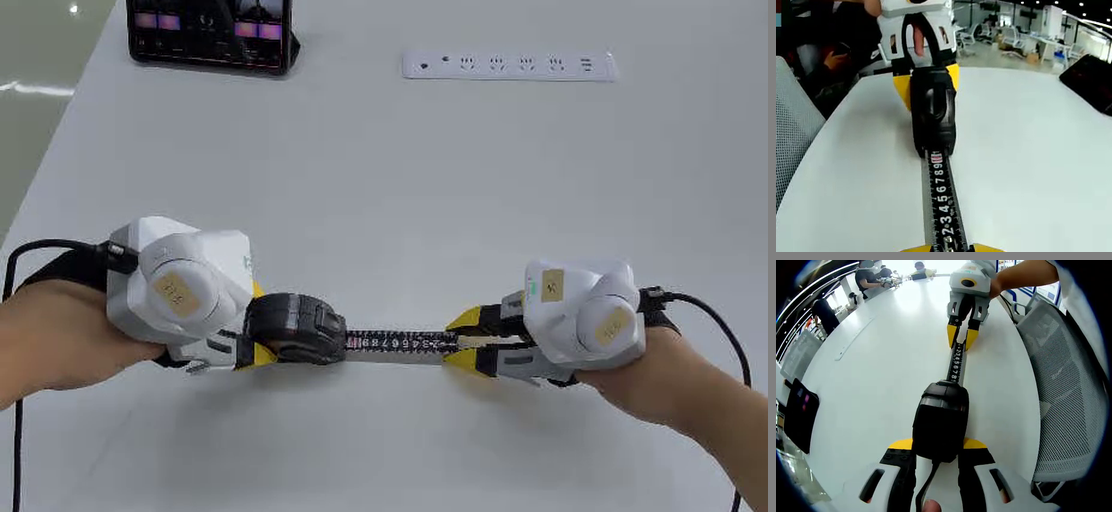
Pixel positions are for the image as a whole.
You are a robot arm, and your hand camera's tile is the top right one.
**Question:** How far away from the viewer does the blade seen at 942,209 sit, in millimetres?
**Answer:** Approximately 128 mm.

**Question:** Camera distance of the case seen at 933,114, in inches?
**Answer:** Approximately 7.3 in.

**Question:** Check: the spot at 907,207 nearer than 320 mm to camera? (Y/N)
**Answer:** Y.

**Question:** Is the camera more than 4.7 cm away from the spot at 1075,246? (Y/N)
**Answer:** Y.

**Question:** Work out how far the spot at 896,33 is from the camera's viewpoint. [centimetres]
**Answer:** Approximately 21.2 cm.

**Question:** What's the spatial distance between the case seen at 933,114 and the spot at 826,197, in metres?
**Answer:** Approximately 0.142 m.

